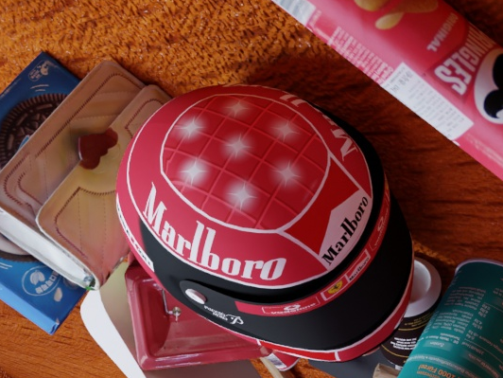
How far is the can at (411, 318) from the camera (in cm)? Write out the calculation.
Edge pixels: (432, 265), (393, 364)
Real span: about 10.9 cm
Span in pixels = sqrt((432 - 393)^2 + (364 - 265)^2) = 106 px
Focal length: about 870 px
Depth = focal length * real span / span in pixels = 870 * 10.9 / 106 = 89.5 cm
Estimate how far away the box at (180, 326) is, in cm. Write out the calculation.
Edge pixels: (129, 263), (264, 355)
Real span: about 19.1 cm
Span in pixels = sqrt((264 - 129)^2 + (355 - 263)^2) = 163 px
Depth = focal length * real span / span in pixels = 870 * 19.1 / 163 = 101.9 cm
